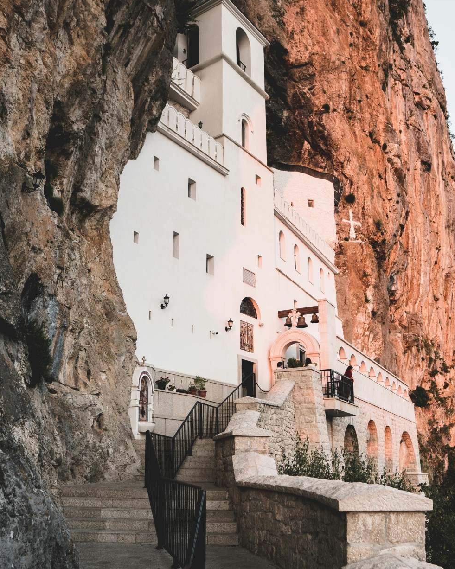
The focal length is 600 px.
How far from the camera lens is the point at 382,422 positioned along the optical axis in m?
25.4

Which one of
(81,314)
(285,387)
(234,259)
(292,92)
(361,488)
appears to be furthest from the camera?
(292,92)

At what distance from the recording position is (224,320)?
65.3 ft

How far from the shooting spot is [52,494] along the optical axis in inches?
246

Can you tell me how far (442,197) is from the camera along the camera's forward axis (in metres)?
46.1

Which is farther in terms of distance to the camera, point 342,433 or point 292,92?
point 292,92

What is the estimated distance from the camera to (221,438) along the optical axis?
10.3 m

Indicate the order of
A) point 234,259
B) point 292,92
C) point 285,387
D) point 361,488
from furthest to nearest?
point 292,92 > point 234,259 > point 285,387 > point 361,488

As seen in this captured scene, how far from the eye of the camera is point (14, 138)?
937 cm

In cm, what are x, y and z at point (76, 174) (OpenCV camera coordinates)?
(-340, -248, 1345)

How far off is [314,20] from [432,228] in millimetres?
18826

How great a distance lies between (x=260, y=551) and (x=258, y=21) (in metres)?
28.5

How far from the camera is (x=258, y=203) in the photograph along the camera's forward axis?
77.5ft

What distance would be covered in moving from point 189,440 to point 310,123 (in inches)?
883

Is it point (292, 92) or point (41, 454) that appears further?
point (292, 92)

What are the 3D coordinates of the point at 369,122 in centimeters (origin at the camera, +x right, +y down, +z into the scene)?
(819, -934, 3423)

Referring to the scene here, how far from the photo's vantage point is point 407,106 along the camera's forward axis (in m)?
40.8

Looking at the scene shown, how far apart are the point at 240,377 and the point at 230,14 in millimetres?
15166

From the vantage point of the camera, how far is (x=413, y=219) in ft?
130

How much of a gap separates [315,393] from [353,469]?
17.2 ft

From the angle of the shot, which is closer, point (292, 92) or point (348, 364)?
point (348, 364)

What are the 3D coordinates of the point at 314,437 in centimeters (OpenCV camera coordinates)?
(243, 427, 1672)

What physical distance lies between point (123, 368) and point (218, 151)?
10.6 m
